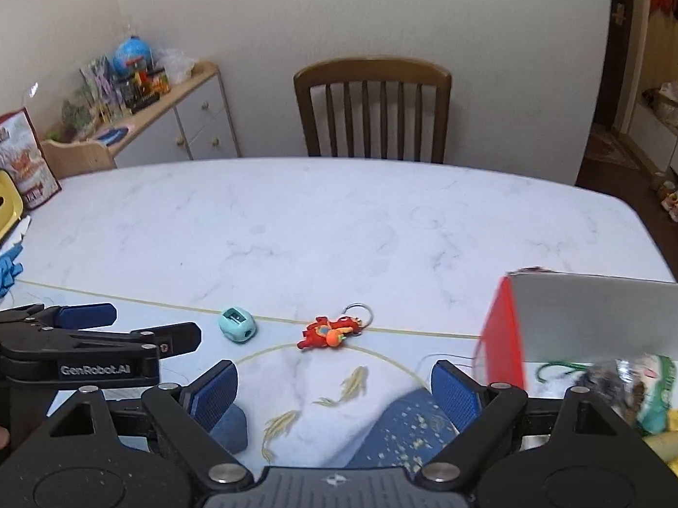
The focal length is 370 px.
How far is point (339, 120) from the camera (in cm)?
106.9
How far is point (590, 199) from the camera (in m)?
0.440
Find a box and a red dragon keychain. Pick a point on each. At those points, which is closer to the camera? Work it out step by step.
Box: pixel (542, 317), depth ≈ 24.4 cm
Red dragon keychain: pixel (326, 333), depth ≈ 31.9 cm
Comparison: 24.4 < 31.9
Closer to the camera: box
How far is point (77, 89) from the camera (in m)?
0.749
